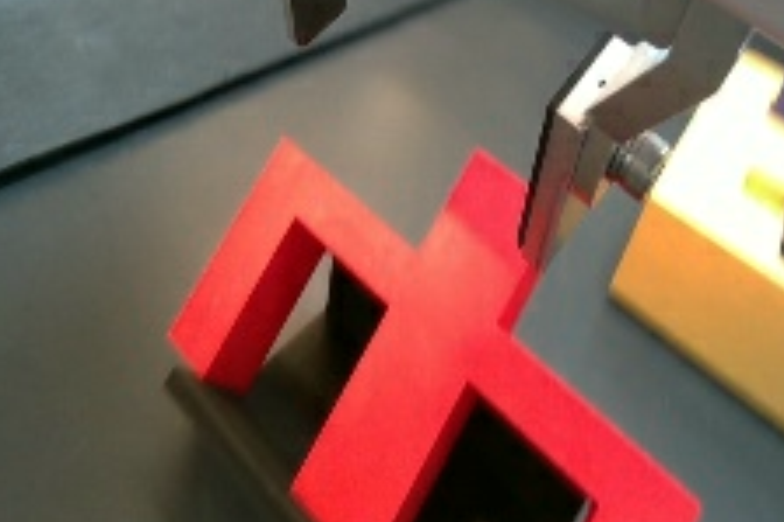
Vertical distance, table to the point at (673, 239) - 42 millimeters
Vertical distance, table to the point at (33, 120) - 18 millimeters
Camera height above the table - 183 millimeters
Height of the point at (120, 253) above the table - 0 millimeters
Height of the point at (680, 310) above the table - 18 millimeters
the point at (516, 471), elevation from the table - 18 millimeters
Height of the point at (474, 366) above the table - 66 millimeters
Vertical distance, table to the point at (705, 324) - 20 millimeters
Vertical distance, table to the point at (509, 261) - 82 millimeters
